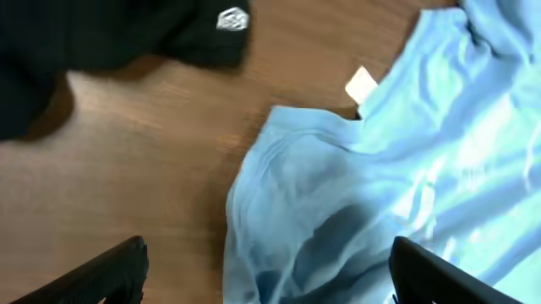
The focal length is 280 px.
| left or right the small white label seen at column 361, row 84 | Right |
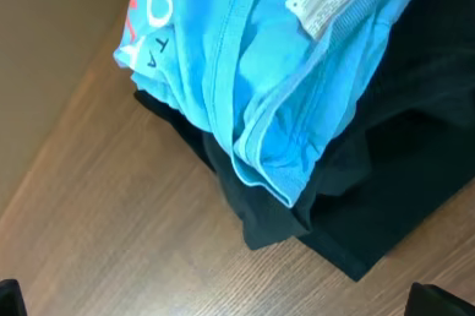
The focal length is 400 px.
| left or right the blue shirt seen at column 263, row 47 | Right |
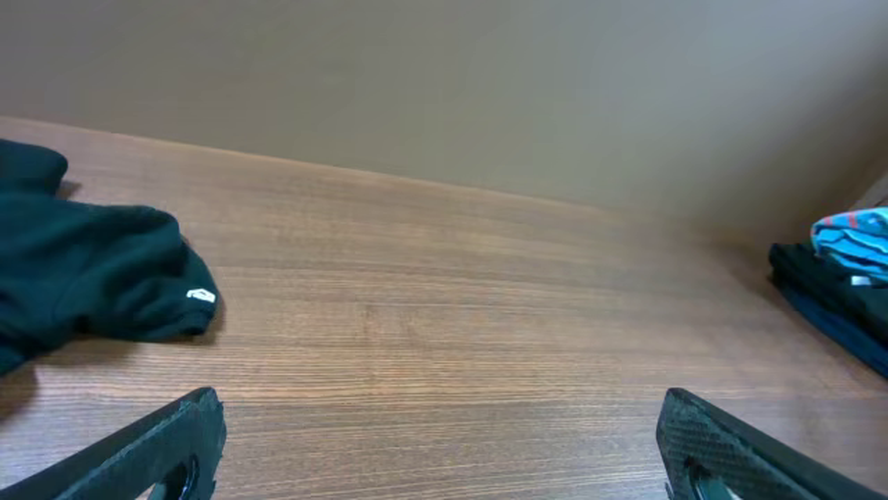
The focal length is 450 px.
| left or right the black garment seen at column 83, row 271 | Left |
